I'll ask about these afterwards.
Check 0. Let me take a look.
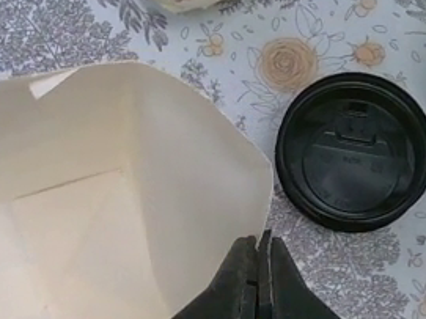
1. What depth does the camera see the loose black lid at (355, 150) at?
It's 36.5 cm away.
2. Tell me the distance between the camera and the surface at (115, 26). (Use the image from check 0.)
44.2 cm from the camera.
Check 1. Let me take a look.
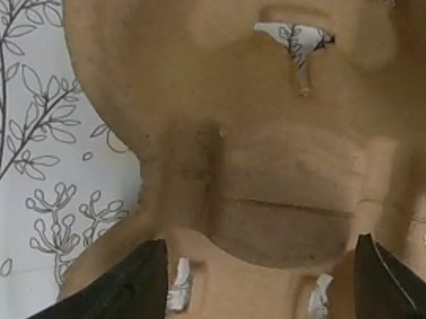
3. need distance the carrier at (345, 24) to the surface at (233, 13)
roughly 3.0 cm
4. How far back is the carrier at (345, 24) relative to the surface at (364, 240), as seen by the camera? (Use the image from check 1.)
My estimate is 2.9 cm.
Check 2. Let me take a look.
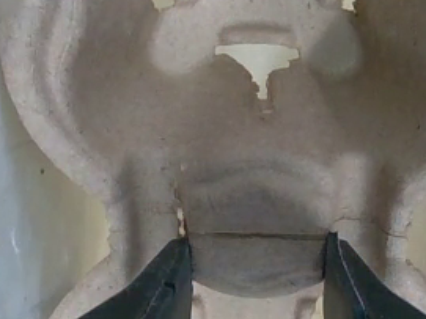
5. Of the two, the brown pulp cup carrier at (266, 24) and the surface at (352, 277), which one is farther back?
the brown pulp cup carrier at (266, 24)
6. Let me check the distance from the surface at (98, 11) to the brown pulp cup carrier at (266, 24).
Around 4.0 cm, point to point.
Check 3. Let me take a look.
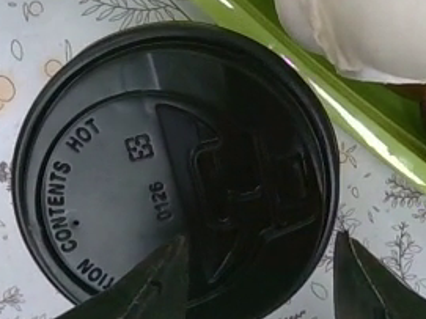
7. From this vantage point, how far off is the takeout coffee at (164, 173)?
I'd estimate 16.1 cm.
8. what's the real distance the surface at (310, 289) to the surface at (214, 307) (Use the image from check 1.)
About 3.1 cm apart.
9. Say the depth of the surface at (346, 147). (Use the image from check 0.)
About 36.6 cm from the camera.
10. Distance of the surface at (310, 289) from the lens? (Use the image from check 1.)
The surface at (310, 289) sits about 18.7 cm away.
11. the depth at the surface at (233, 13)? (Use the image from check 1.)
Looks like 16.5 cm.
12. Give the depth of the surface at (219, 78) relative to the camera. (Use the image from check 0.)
It's about 42.1 cm away.
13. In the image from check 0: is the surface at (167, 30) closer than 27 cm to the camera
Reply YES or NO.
NO
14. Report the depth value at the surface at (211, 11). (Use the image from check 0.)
Depth: 43.4 cm.
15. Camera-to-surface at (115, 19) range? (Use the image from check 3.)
I'd estimate 27.1 cm.
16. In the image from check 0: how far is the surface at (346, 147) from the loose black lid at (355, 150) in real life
I'd say 0.6 cm.
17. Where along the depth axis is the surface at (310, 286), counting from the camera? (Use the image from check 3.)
About 29.2 cm from the camera.
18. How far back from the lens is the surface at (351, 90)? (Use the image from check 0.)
Around 36.7 cm.
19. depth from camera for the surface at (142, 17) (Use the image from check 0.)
About 44.0 cm.
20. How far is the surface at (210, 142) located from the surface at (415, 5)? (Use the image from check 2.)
approx 5.4 cm
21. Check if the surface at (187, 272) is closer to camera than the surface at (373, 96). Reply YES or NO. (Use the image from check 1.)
NO
